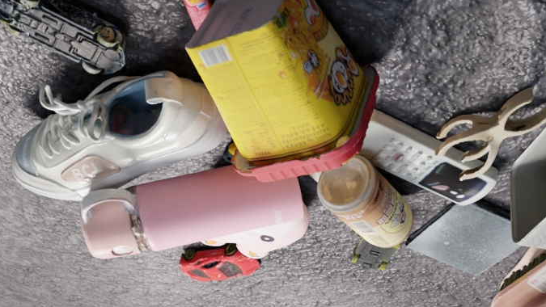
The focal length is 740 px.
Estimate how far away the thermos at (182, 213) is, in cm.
69.0
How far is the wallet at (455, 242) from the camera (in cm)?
81.0
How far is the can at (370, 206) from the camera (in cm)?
72.3
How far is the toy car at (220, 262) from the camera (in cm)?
92.6
